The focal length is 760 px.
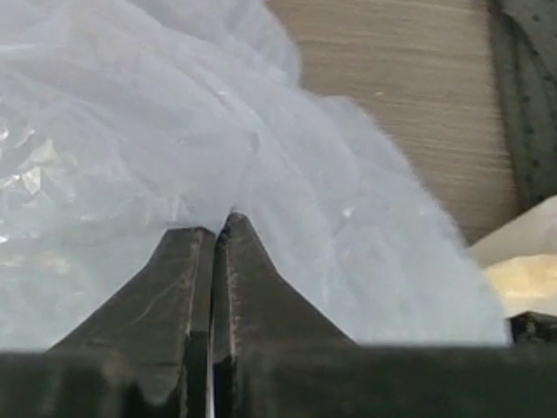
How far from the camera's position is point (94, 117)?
15.7cm

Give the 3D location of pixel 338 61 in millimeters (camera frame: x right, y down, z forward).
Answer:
(40, -100, 509)

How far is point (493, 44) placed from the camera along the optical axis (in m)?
0.50

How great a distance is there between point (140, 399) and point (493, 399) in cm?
1.9

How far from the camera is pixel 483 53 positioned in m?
0.51

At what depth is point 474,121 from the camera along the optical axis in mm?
505

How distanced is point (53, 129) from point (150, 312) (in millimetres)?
77

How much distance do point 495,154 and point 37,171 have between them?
1.301ft

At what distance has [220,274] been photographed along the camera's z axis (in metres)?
0.11

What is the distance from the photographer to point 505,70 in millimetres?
495

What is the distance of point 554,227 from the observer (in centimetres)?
40.1

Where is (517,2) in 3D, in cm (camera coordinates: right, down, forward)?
(14.8, -12.8, 46.7)

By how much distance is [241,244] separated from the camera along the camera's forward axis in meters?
0.12

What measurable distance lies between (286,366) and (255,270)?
73mm

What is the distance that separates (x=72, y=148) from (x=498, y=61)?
401 millimetres

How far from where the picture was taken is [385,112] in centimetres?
50.5

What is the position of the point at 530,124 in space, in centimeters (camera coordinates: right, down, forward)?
(15.6, -5.3, 47.7)
